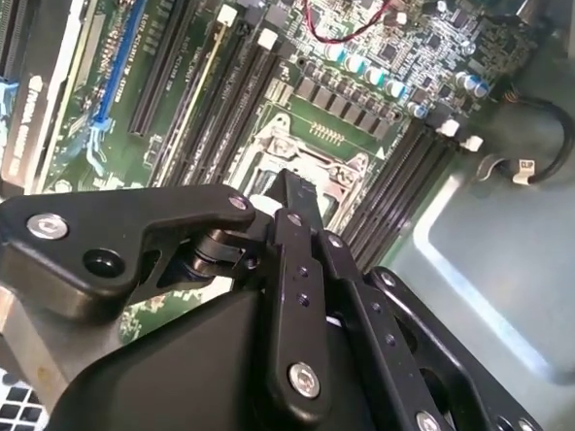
[request] Depth reading at the surface at (570, 161)? Reply in plain English.
[reply] The camera is 0.192m from the surface at (570, 161).
[request] What is the distance between the camera and the surface at (530, 391)? Reply in plain English.
[reply] 0.171m.
[request] Depth-wise, the surface at (108, 7) or the surface at (478, 189): which comes first? Reply in plain English.
[reply] Should be the surface at (108, 7).
[request] Estimate the camera's range to the surface at (474, 71). Reply in plain English.
[reply] About 0.222m.
